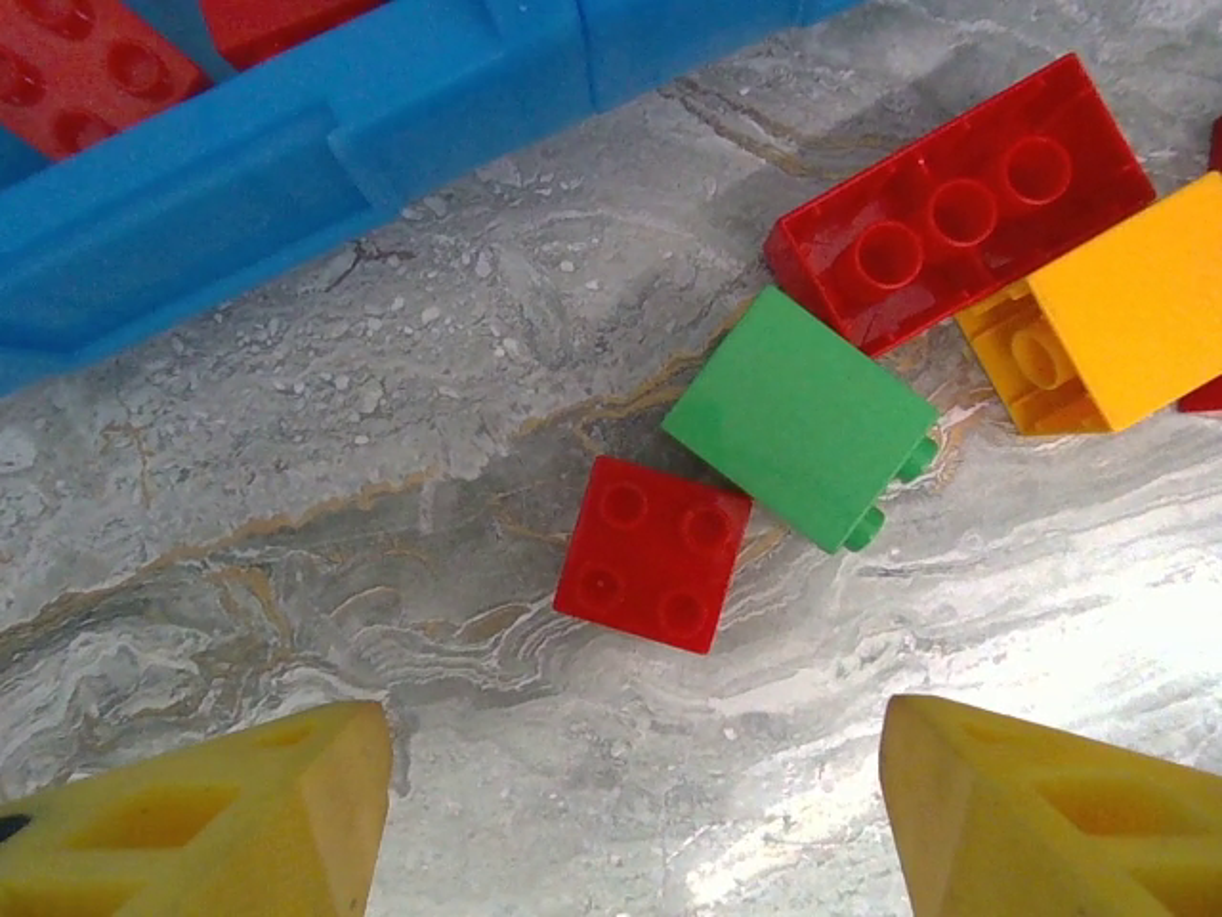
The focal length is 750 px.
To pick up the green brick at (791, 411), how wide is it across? Around 3.8 centimetres.
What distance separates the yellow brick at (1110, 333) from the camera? Around 12.9 centimetres.
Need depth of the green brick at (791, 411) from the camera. Around 13.1 centimetres.
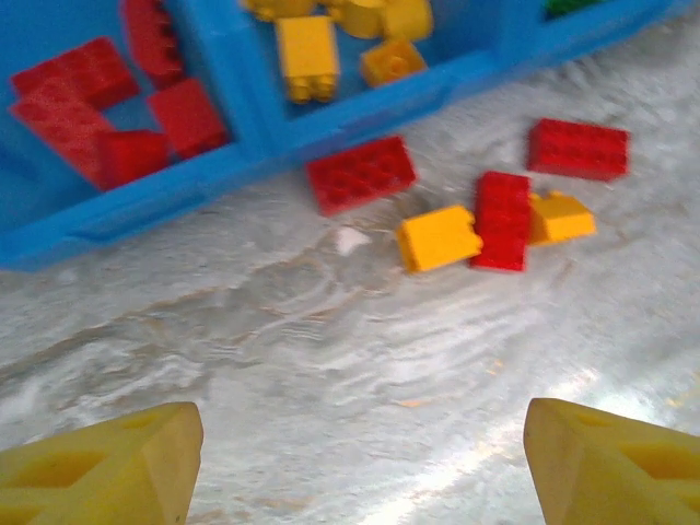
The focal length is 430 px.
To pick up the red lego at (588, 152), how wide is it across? Around 3.4 centimetres.
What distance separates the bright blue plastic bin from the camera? Around 24.9 centimetres.
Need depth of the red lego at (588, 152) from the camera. Around 28.5 centimetres.
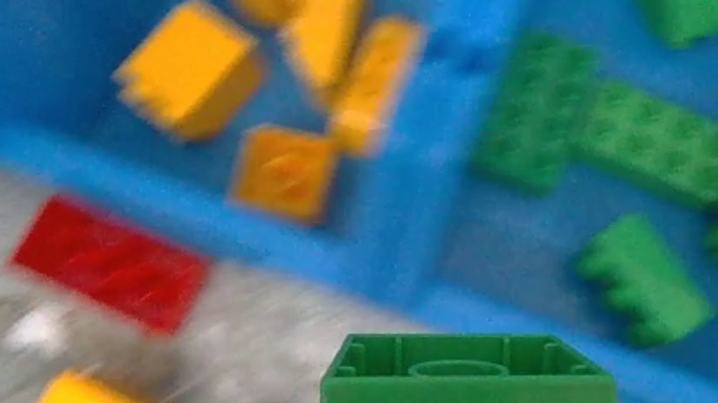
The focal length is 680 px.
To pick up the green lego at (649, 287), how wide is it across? Around 2.9 centimetres.
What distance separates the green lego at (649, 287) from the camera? Around 24.8 centimetres.
